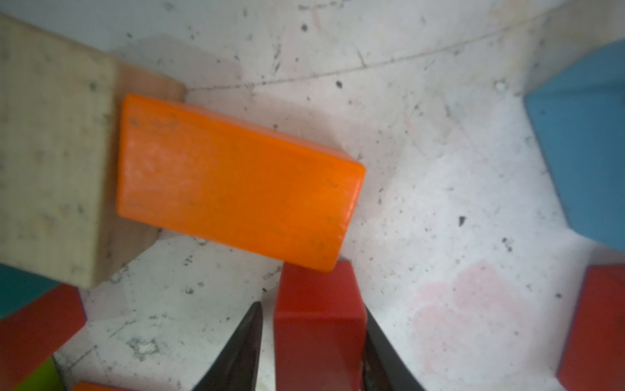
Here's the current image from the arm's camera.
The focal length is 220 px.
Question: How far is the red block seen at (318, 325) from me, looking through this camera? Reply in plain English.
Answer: About 6.5 cm.

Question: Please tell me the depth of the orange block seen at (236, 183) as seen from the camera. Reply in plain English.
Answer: It's about 5.4 cm away.

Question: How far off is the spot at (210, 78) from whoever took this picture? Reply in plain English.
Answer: Around 7.5 cm.

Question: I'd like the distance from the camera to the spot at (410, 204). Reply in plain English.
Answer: The camera is 8.6 cm from the spot at (410, 204).

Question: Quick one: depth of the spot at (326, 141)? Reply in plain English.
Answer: 8.0 cm.

